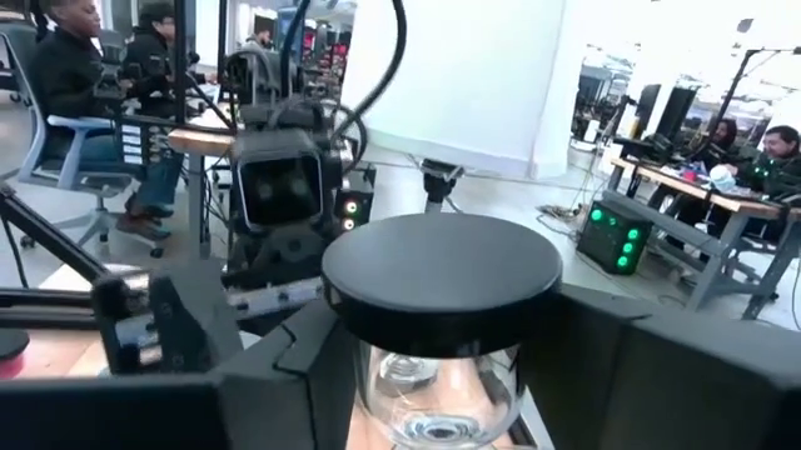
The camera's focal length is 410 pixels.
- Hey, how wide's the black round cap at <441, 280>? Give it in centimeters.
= 4.4
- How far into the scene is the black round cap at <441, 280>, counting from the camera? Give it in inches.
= 3.0
